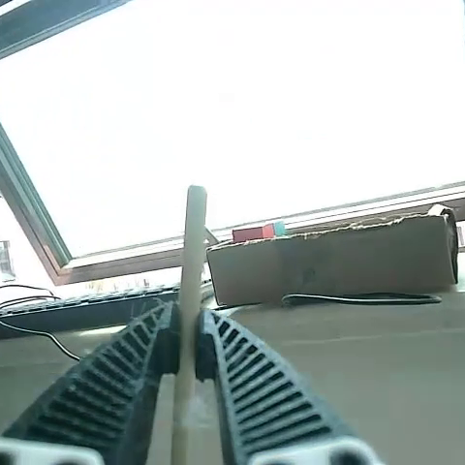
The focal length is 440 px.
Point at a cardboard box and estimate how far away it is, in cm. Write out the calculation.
Pixel: (402, 254)
Endpoints: (214, 288), (457, 244)
Size in the image = sqrt((457 - 214)^2 + (288 - 244)^2) = 247 px
Real size: about 17.9 cm
Depth = focal length * real size / size in the image = 440 * 17.9 / 247 = 31.9 cm
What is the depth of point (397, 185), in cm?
68.5
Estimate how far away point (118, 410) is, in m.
0.086
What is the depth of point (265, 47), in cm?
62.7
